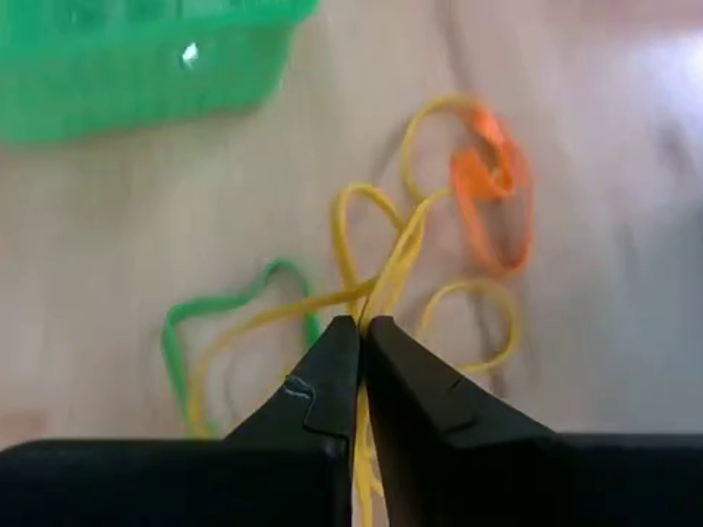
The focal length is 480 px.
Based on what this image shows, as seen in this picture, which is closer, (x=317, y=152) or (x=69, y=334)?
(x=69, y=334)

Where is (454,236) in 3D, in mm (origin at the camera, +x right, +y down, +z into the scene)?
(33, -9, 158)

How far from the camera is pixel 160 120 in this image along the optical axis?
6.07 inches

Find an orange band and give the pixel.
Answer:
(494, 176)

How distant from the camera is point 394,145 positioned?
0.163m

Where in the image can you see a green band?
(223, 314)

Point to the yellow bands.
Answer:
(384, 274)

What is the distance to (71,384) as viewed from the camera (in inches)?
5.31

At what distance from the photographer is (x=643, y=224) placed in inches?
6.56

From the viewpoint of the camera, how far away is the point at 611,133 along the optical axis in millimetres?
173

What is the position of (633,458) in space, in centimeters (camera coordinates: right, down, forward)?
(2.1, 1.4, 3.7)

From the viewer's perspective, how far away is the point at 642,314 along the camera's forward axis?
0.160 meters

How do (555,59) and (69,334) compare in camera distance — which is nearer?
(69,334)

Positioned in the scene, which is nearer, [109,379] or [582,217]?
[109,379]

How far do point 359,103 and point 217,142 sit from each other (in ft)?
0.165

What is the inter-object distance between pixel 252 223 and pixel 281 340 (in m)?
0.038

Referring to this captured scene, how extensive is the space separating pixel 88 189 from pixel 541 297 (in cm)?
14.9

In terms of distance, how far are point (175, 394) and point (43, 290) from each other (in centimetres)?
5.2

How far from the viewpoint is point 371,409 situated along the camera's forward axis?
0.312 feet

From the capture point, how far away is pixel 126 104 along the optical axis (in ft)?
0.445
